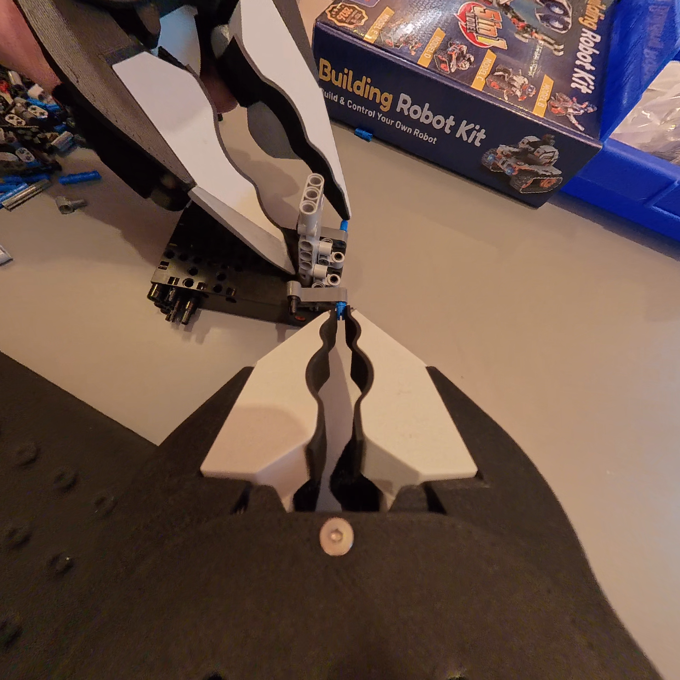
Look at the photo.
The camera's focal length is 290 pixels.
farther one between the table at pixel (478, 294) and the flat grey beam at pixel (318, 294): The table
